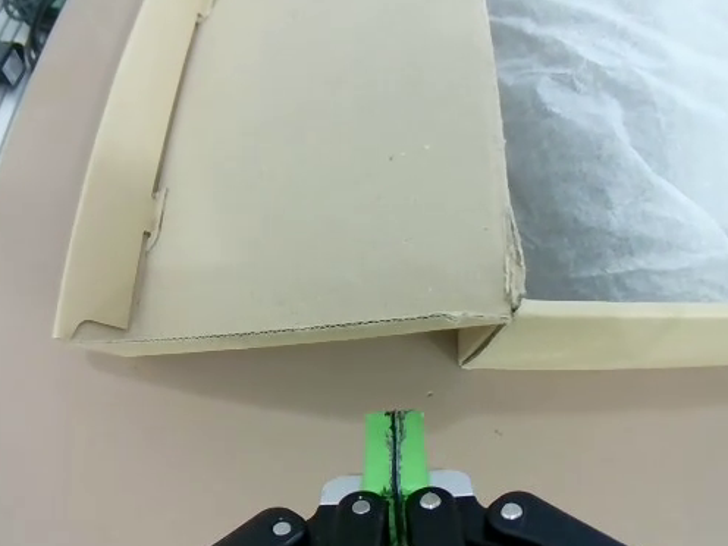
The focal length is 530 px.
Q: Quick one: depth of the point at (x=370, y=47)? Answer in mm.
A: 213 mm.
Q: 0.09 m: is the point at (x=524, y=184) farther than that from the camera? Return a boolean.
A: True
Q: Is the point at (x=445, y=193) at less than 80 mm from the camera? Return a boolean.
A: False
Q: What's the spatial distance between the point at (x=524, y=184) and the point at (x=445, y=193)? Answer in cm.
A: 7.4 cm.
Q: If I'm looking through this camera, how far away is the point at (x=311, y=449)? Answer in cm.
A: 25.5 cm.
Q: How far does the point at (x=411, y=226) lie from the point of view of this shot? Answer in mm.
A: 177 mm.
